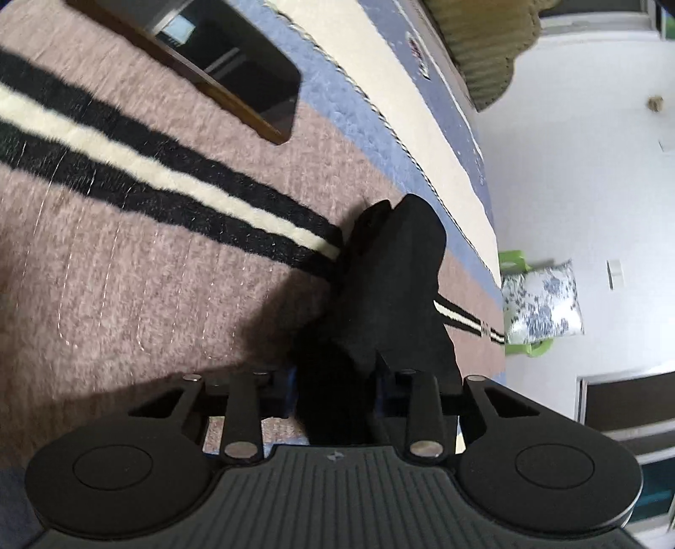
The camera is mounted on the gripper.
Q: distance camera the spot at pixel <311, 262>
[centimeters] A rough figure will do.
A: 19 centimeters
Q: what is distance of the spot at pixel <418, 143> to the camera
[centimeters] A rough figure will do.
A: 43 centimeters
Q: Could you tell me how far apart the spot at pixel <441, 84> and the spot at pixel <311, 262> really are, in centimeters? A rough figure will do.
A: 85 centimeters
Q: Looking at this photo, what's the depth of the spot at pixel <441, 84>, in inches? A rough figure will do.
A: 30 inches
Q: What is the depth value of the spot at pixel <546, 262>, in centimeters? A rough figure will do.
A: 159 centimeters
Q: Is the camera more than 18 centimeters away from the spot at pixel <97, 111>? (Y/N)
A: N
